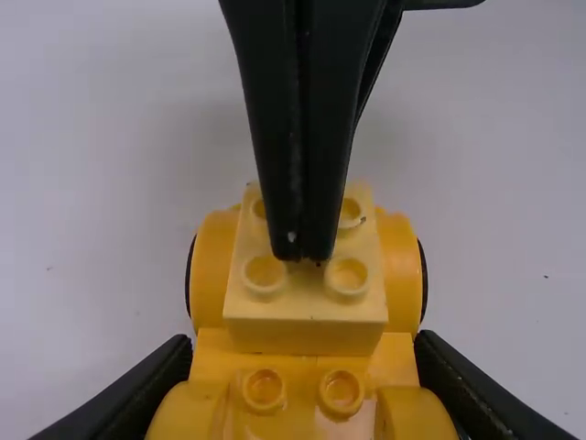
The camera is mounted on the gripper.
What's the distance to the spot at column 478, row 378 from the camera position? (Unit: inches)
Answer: 2.6 inches
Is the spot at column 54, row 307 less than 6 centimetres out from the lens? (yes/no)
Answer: no
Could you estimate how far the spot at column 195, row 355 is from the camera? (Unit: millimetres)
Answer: 82 millimetres
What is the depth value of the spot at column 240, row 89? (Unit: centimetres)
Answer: 17.6 centimetres
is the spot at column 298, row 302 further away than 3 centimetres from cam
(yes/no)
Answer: yes
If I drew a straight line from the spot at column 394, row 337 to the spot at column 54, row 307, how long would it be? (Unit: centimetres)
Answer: 10.2 centimetres
